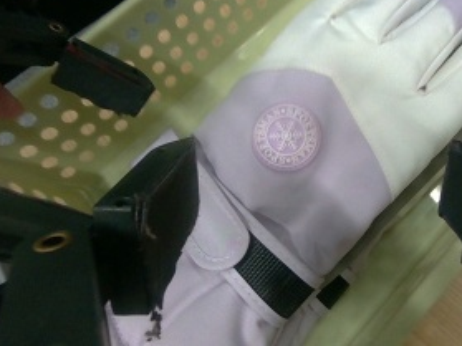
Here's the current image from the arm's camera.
Question: If arms enter from the left and right edges of the photo and the nearer arm always does the grasp, should the left arm take the glove?
(A) no
(B) yes
Answer: A

Question: If a bug swapped left and right in a detector, which object would it wrongly call the right one, the glove or the round embossed badge?
(A) the round embossed badge
(B) the glove
Answer: A

Question: Scanning upward from the bottom edge of the image, which of the round embossed badge or the glove do you hit first?
(A) the glove
(B) the round embossed badge
Answer: B

